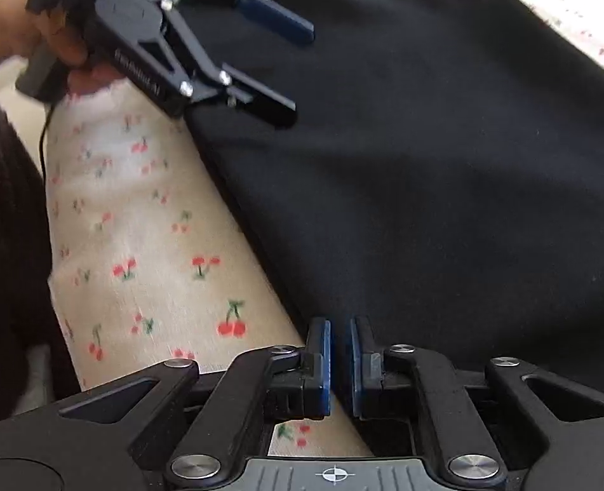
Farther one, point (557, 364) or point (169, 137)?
That would be point (169, 137).
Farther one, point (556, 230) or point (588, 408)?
That would be point (556, 230).
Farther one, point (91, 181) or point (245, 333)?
That would be point (91, 181).
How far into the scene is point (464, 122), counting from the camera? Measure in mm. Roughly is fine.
It's about 257 millimeters away.
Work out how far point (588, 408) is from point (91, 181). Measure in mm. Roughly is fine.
Close to 294 millimeters.
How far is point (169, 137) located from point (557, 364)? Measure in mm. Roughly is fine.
I'd say 260 millimeters.
